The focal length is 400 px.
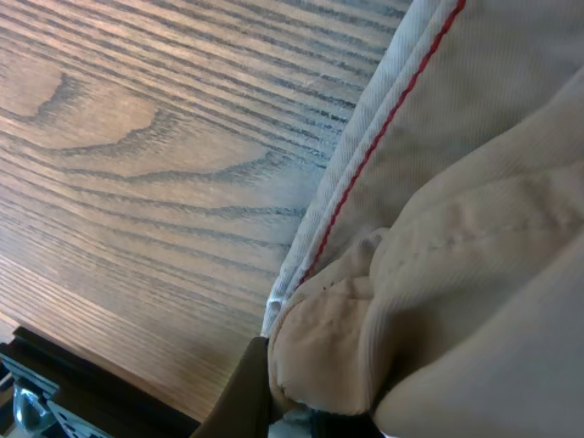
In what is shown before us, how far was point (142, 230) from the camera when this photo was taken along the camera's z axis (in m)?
0.135

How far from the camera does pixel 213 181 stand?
10.7 centimetres

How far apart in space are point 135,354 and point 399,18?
202mm

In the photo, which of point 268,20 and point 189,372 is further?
point 189,372

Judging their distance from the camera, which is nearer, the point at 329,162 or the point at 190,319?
the point at 329,162

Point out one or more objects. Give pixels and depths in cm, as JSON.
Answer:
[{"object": "bunched hem", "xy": [321, 341], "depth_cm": 7.7}]

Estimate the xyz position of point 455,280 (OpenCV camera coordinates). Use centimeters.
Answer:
(2.7, 1.0, 6.6)

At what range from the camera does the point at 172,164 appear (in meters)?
0.110

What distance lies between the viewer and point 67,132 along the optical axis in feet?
0.391

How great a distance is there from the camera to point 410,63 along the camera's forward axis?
2.66 inches

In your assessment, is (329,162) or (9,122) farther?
(9,122)

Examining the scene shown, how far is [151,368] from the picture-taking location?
0.211m

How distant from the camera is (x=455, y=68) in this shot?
0.215 feet

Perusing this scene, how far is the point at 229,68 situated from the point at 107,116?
0.044 meters

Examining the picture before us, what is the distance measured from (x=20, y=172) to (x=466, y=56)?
0.496 feet

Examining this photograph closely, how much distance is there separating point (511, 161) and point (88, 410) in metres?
0.254

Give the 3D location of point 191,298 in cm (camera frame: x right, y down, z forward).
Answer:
(-3.8, 3.0, 14.9)

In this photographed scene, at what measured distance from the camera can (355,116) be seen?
7.9 cm
